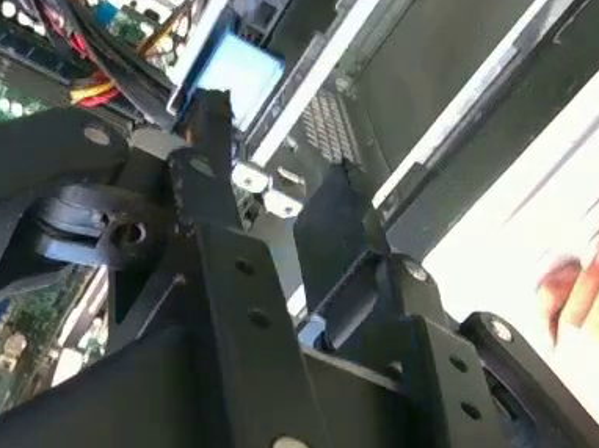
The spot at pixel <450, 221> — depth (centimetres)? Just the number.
21.2
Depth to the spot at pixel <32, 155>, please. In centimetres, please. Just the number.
9.1
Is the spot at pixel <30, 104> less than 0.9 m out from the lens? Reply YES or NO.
YES
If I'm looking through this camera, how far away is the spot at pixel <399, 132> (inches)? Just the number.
11.0
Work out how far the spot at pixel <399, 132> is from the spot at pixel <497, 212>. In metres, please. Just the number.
0.174
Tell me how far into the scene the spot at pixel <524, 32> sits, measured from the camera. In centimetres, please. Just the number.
18.5
